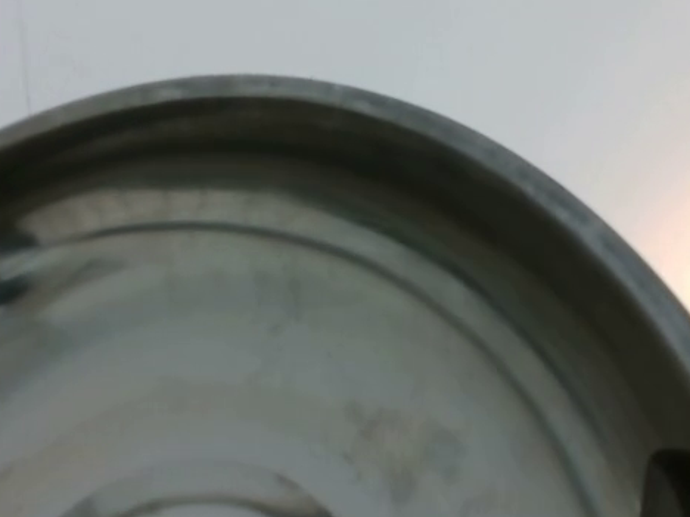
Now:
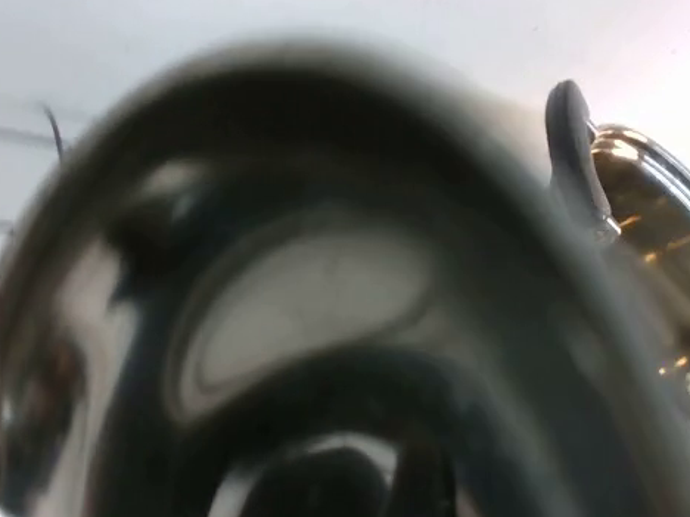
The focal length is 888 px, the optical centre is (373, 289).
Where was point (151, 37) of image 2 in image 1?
out of view
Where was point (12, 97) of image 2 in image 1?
out of view
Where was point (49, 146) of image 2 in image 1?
out of view
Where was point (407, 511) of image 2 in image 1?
on the gripper
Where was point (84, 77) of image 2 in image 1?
out of view
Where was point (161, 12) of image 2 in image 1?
out of view
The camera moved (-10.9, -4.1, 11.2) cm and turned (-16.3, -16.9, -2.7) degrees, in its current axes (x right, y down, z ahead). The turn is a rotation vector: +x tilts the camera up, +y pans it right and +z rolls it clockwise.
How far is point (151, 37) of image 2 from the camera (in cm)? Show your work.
In image 1: out of view, so can't triangulate
Estimated depth ≈ 41.1 cm
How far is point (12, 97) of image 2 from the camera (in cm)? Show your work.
In image 1: out of view, so can't triangulate
Estimated depth ≈ 39.9 cm
